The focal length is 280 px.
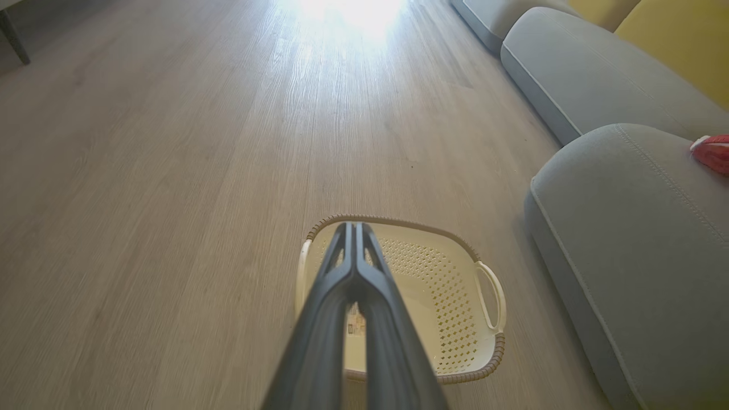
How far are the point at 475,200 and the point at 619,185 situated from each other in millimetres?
344

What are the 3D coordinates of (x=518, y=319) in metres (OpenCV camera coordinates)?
(0.342, 0.267, 0.601)

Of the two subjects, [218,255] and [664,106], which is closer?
[218,255]

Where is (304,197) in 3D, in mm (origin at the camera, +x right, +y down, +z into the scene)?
(-136, 2, 667)

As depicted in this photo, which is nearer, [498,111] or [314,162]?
[314,162]

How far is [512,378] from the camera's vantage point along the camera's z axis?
0.515 m

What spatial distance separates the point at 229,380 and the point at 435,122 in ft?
3.135

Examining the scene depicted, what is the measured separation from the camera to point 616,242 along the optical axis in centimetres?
49.8

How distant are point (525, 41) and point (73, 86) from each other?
1.803 metres

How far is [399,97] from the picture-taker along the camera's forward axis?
1090mm

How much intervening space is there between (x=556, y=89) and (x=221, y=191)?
4.433 feet

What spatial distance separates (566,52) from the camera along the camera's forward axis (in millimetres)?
1147

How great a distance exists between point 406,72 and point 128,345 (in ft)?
4.191

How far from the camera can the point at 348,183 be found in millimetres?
731

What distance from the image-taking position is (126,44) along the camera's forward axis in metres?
0.870

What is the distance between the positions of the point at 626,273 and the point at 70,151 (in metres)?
1.133

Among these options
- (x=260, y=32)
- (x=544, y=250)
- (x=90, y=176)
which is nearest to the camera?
(x=90, y=176)

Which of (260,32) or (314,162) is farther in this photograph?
(260,32)

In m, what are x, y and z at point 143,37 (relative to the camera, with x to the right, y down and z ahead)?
(-0.741, -0.544, 0.919)

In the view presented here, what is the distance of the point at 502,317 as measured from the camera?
400 mm

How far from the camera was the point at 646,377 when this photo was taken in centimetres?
41.8

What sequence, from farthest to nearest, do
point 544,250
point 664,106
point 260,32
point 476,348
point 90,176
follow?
point 260,32
point 664,106
point 544,250
point 90,176
point 476,348

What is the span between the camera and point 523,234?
772 mm
